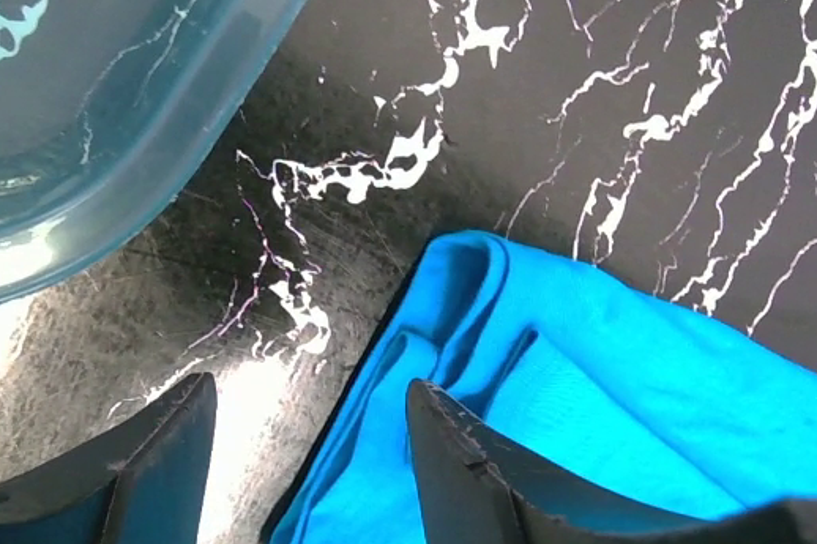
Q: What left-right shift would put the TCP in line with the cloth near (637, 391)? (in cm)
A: For the fingers to line up with the cloth near (637, 391), the hand should shift 13.5cm right.
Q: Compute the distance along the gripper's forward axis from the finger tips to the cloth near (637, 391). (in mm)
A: The approach depth from the fingertips to the cloth near (637, 391) is about 61mm.
